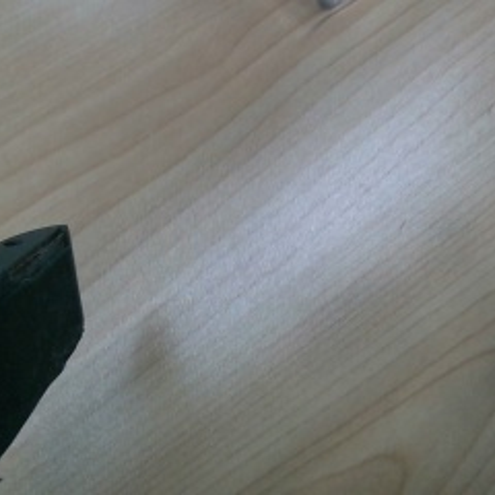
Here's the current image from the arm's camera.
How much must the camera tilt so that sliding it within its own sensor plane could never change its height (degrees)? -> 21 degrees
